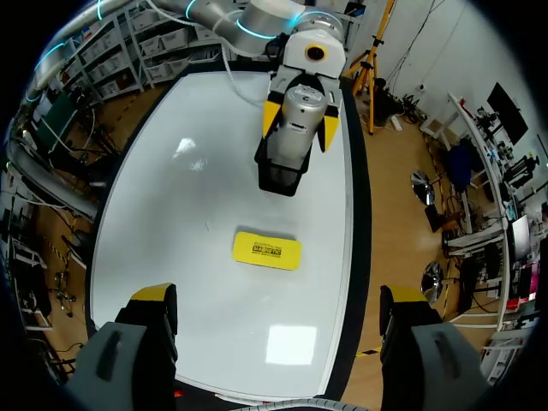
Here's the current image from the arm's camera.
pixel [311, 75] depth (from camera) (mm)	208
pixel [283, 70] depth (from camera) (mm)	202
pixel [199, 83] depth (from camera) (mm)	462
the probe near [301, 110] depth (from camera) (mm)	168
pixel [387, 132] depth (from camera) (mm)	1553
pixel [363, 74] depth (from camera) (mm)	1194
